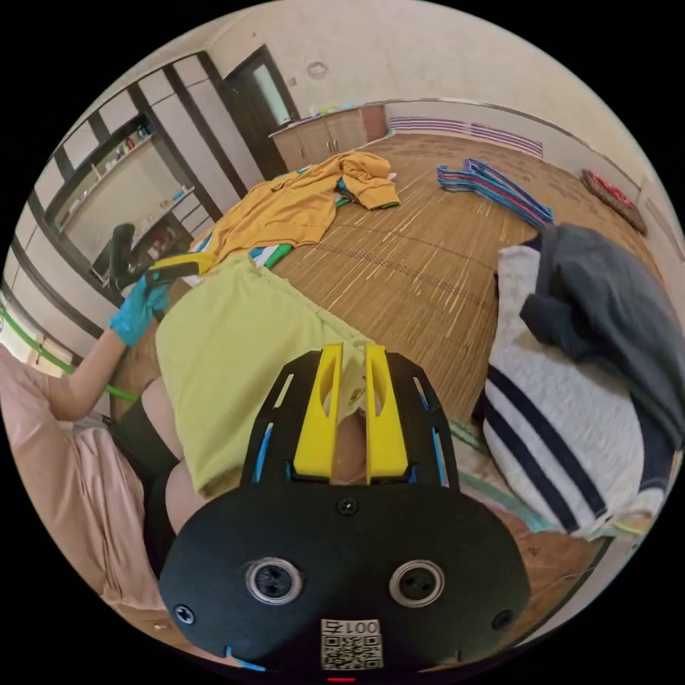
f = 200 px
[INFO] point 371,230 z-depth (inches): 15.4
[INFO] point 261,248 depth (from camera) (inches): 16.9
[INFO] Euclidean point 292,491–point 449,345 (inches): 9.7
[INFO] point 292,491 z-depth (inches): 1.8
